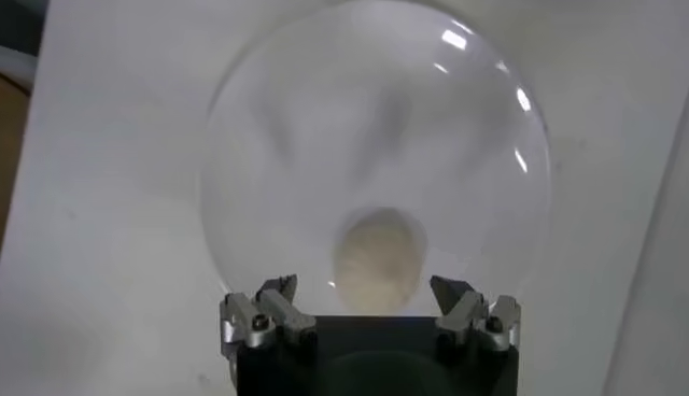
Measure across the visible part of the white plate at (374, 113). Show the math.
Real span ≈ 30.3 cm
Opposite edges: (208, 157), (547, 157)
Span in pixels = 547 − 208 = 339 px
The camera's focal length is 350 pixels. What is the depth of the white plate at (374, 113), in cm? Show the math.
Distance from the camera = focal length × real span ÷ span in pixels = 350 × 30.3 ÷ 339 = 31.3 cm
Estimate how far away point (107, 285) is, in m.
0.301
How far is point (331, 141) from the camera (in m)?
0.309
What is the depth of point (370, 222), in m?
0.323
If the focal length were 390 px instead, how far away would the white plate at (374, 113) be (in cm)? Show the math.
Distance from the camera = focal length × real span ÷ span in pixels = 390 × 30.3 ÷ 339 = 34.9 cm
